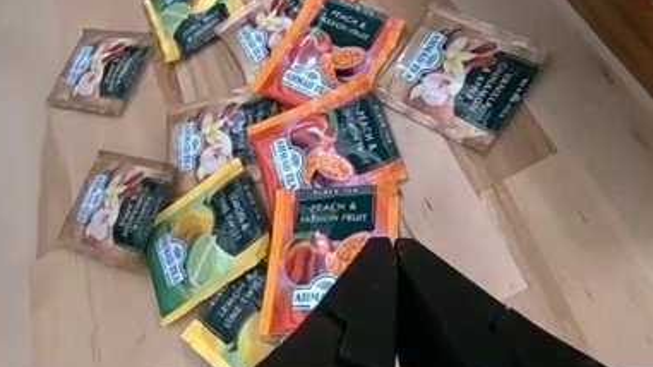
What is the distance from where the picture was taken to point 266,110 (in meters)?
0.331

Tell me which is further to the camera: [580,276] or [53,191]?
[53,191]

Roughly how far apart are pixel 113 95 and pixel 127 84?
12 millimetres

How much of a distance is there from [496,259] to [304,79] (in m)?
0.152

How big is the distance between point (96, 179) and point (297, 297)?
0.555ft

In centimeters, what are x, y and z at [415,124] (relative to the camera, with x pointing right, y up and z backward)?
(4.8, 3.1, -29.0)

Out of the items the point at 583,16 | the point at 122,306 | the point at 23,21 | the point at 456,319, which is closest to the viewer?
the point at 456,319

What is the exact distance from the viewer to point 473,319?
7.0cm

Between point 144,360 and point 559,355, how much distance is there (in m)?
0.276

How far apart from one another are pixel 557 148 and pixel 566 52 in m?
0.054

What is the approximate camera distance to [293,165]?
30.4 cm

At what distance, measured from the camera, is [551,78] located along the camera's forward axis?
10.69 inches

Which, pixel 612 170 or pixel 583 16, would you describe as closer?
pixel 612 170

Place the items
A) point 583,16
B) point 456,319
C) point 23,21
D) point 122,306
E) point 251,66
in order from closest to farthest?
point 456,319
point 583,16
point 122,306
point 251,66
point 23,21

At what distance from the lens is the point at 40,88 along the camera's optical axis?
0.426 meters

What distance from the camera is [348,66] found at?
318 millimetres

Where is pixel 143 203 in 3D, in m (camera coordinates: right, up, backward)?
(-0.108, -0.011, -0.333)

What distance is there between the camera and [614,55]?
0.863 ft

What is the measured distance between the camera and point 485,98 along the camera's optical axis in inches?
10.95

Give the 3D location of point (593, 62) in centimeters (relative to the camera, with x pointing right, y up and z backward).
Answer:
(13.3, 6.0, -26.6)

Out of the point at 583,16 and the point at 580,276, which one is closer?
the point at 580,276

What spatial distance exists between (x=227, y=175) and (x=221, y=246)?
43mm

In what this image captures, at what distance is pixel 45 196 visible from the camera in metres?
0.377
